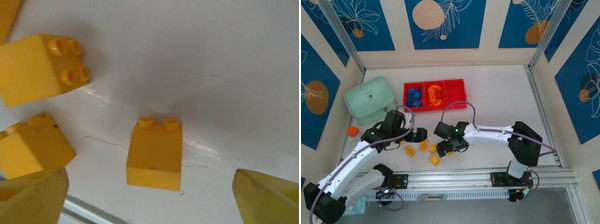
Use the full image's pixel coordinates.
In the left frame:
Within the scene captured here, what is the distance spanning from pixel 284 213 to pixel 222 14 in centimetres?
9.7

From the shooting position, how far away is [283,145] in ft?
0.386

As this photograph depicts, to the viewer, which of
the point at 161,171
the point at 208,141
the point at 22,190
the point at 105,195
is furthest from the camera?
the point at 105,195

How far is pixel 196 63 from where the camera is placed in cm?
11.0

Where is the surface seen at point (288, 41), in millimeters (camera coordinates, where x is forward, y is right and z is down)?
(99, 76, -39)

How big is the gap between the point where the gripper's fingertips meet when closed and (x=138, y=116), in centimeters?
4.6

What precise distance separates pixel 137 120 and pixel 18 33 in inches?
3.88

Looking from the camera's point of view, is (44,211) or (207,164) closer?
(44,211)

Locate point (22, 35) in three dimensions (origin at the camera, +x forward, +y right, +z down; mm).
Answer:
(121, -84, -51)

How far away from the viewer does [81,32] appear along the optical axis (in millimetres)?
115

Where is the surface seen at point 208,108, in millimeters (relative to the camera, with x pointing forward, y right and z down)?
(118, 38, -2)

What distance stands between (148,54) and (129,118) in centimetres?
4.5

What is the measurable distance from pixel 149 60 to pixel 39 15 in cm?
7.6

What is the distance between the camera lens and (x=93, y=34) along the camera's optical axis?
0.114 meters

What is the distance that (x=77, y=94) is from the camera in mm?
129

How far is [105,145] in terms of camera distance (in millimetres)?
139

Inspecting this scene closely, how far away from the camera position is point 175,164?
0.339 feet

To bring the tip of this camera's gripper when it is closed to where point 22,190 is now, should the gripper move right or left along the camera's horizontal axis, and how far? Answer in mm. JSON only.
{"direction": "left", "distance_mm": 49}

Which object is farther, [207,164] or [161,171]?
[207,164]

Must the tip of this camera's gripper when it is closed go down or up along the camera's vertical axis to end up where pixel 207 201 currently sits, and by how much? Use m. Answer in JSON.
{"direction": "down", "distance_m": 0.035}

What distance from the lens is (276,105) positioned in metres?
0.111

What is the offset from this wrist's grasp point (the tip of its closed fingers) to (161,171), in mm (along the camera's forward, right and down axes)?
(7, 6, -1)

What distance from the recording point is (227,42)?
0.104 meters

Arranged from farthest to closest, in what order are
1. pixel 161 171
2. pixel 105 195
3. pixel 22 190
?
pixel 105 195 > pixel 161 171 > pixel 22 190

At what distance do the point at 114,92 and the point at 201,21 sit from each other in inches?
2.71

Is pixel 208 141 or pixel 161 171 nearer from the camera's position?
pixel 161 171
